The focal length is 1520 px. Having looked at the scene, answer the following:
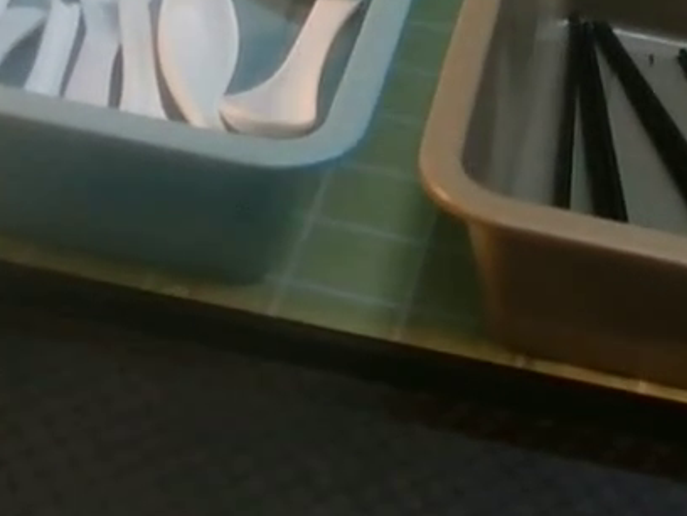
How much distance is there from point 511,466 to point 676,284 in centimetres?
9.1

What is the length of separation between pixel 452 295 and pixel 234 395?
10.2cm

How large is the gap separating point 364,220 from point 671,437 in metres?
0.17

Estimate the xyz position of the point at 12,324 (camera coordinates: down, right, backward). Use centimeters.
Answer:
(2.4, -12.0, -59.1)

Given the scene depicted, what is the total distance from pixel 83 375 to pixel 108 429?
29 mm

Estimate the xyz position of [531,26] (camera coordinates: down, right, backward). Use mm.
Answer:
(-109, 87, -710)

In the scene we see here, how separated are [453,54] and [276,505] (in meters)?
0.18

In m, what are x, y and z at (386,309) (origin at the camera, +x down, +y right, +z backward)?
(0.020, 0.017, -0.609)

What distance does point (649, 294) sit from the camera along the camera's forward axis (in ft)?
1.72

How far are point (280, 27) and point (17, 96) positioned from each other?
22.8 cm

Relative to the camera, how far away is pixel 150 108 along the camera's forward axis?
66.3 centimetres

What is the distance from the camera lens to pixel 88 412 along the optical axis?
21.96 inches

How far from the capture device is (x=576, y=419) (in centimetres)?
55.8

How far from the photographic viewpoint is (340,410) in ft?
1.85

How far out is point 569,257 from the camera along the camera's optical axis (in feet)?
1.70

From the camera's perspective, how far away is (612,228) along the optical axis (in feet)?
1.66

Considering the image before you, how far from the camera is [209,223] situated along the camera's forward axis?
574 millimetres

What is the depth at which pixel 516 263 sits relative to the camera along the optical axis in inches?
20.90
